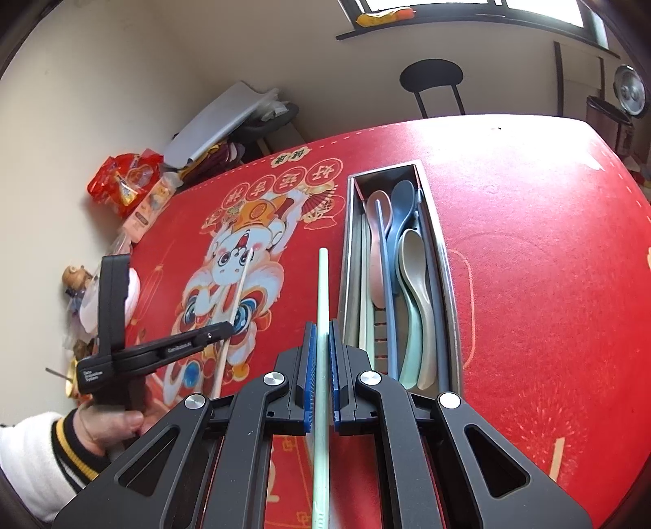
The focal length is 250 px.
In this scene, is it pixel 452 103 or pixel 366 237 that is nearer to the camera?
pixel 366 237

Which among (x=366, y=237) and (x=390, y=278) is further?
(x=366, y=237)

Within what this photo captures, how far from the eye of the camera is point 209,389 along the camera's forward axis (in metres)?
0.265

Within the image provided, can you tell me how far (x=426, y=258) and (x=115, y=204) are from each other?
90.0 centimetres

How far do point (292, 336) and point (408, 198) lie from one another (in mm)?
205

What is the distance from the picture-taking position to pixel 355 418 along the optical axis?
0.216ft

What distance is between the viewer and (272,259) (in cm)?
34.6

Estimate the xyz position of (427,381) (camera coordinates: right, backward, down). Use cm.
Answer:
(8.4, -17.3, 8.8)

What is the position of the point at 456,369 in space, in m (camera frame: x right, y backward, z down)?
(0.092, -0.144, 0.067)

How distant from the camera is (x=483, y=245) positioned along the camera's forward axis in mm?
225

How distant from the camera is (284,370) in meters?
0.088

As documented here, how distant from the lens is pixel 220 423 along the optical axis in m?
0.063

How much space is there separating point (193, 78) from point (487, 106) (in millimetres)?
1498

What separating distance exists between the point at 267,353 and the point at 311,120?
3.957 feet

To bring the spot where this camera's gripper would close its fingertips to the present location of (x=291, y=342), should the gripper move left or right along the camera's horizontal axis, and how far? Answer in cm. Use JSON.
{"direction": "left", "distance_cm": 3.2}

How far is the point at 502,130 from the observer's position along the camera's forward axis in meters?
0.306

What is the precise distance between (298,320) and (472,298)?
183 mm

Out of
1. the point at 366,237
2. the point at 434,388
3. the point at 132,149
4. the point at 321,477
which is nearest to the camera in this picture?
the point at 321,477

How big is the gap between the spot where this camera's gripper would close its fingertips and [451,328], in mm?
100

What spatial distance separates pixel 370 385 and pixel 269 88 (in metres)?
1.349

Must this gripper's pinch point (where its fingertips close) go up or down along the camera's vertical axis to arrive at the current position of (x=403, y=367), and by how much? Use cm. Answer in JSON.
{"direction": "down", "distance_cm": 4.2}

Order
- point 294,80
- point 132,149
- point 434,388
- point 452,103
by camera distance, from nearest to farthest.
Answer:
point 434,388 → point 132,149 → point 452,103 → point 294,80

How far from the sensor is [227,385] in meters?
0.258

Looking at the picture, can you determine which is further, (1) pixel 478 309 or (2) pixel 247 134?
(2) pixel 247 134

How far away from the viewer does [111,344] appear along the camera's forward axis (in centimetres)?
13.7

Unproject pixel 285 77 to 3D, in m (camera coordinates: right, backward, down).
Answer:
(-0.171, -0.941, -0.925)

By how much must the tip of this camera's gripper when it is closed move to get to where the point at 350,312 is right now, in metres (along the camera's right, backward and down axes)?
(0.025, -0.088, 0.000)
